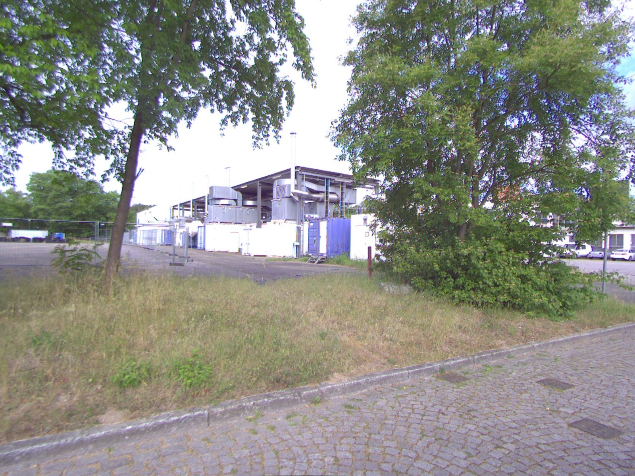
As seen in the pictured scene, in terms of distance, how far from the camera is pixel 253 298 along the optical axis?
23.1 ft

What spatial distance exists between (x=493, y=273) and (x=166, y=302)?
5824 millimetres

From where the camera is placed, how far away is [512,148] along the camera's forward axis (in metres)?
8.89

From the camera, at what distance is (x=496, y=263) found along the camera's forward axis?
7.08 m

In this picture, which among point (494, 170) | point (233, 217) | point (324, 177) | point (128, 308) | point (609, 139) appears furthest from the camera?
point (233, 217)

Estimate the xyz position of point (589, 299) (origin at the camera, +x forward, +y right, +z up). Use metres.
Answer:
(8.64, 5.87, -1.29)

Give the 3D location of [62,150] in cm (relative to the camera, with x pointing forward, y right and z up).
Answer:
(782, -520, 171)

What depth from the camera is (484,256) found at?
7411mm

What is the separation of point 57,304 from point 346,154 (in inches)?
216

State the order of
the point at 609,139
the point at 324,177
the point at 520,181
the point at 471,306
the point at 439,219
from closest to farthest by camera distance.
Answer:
the point at 609,139
the point at 471,306
the point at 439,219
the point at 520,181
the point at 324,177

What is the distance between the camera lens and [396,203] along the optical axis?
35.7 feet

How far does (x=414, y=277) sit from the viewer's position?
7.98 m

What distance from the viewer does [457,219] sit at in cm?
698

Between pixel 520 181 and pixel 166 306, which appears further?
pixel 520 181

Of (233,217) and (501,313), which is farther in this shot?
(233,217)

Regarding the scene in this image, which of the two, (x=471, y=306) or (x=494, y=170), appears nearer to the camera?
(x=471, y=306)

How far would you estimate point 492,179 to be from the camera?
1046cm

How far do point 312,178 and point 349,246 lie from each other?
913 cm

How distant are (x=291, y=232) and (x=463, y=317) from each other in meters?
25.0

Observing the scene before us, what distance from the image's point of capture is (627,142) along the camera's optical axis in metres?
6.09

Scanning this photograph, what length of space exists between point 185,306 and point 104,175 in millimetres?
2479

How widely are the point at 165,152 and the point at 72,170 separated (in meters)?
2.04

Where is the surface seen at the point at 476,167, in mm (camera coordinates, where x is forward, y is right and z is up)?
(10383, 4148, 1781)
